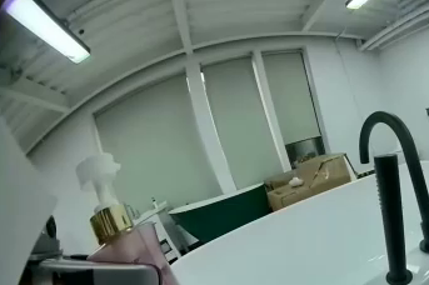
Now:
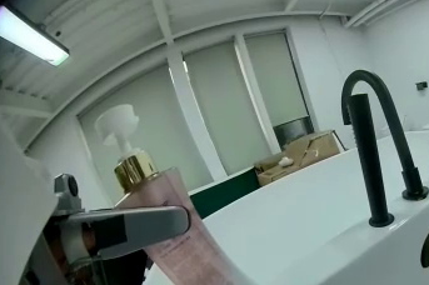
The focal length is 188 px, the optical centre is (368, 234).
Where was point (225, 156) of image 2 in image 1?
[236, 171]
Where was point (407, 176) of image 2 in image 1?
[426, 228]
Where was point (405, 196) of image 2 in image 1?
[423, 248]
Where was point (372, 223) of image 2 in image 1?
[389, 280]
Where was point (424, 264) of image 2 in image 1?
out of view
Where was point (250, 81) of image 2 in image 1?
[265, 98]
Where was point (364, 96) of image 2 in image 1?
[394, 158]
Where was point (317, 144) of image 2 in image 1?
[327, 166]
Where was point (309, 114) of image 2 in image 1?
[321, 134]
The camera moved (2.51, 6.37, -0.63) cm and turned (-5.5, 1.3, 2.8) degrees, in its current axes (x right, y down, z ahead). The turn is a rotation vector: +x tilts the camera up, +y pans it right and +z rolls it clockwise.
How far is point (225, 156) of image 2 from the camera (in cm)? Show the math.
Match in image 1: (236, 171)
Lens distortion: too large to triangulate
Estimated depth ≈ 237.0 cm
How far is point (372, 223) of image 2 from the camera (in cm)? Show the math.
Match in image 1: (389, 280)
Lens distortion: small
With the camera's turn undone = (389, 280) rotated by (5.5, -1.3, -2.8) degrees = (386, 260)
Parallax in y = 260 − 223 = 37 px
Pixels from centre = 260 − 234 = 26 px
Depth = (focal length × move down − pixels from centre × move ahead) / parallax = (188 × 6.37 − 26 × (-0.63)) / 37 = (1197.56 − (-16.38)) / 37 = 1213.94 / 37 = 32.8 cm
